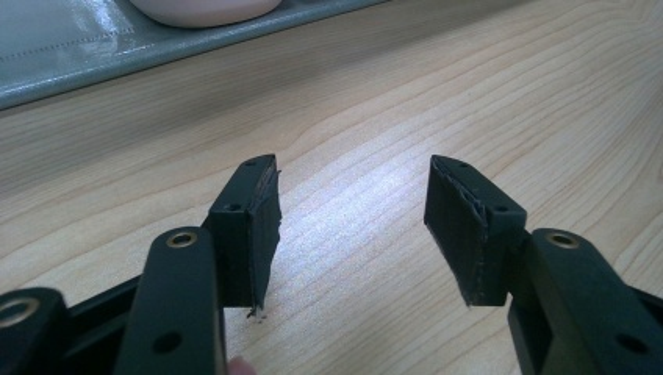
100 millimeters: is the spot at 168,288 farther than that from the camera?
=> No.
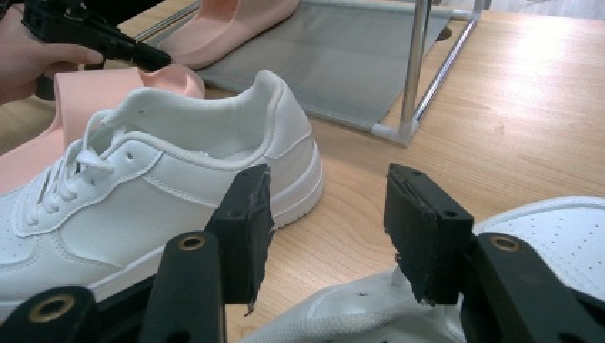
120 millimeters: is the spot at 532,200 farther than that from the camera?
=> Yes.
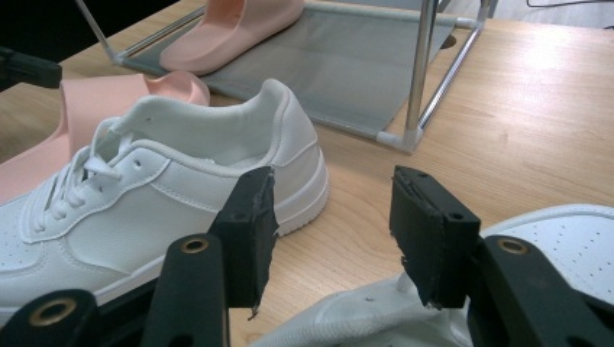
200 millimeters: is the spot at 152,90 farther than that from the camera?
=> Yes.
